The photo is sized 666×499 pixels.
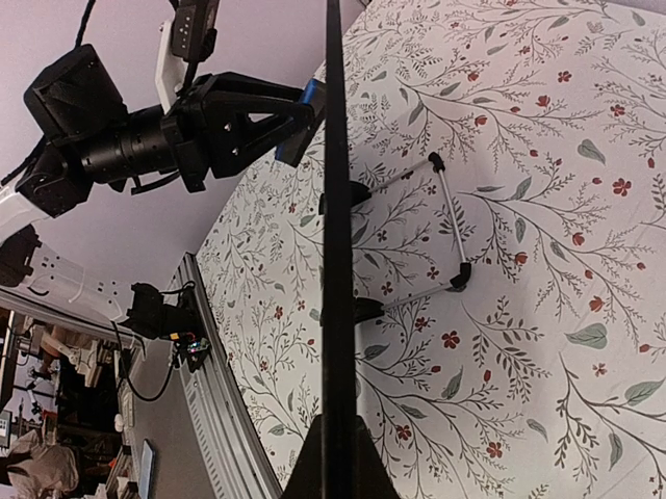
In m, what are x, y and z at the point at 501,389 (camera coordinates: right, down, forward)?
(0.132, 0.112, 0.245)

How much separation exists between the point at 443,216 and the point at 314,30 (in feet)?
1.89

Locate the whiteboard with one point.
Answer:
(335, 260)

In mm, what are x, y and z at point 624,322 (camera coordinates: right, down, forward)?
(210, 54, 193)

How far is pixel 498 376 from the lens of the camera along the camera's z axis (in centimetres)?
25.1

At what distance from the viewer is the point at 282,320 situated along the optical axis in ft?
1.53

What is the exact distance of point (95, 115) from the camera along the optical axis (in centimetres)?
21.9

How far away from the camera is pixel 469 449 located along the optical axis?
242 mm

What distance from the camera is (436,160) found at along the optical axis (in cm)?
36.9

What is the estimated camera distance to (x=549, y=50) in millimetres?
303

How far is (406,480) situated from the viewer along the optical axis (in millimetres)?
268

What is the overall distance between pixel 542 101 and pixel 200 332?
2.085 feet

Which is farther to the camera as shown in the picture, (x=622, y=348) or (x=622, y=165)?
(x=622, y=165)

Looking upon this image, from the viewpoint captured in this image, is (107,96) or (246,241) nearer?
(107,96)

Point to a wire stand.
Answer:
[453,224]

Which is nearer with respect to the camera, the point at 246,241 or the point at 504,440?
the point at 504,440

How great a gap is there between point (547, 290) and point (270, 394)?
0.35 meters

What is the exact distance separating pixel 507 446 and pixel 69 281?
59.4cm

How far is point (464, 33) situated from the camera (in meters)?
0.41
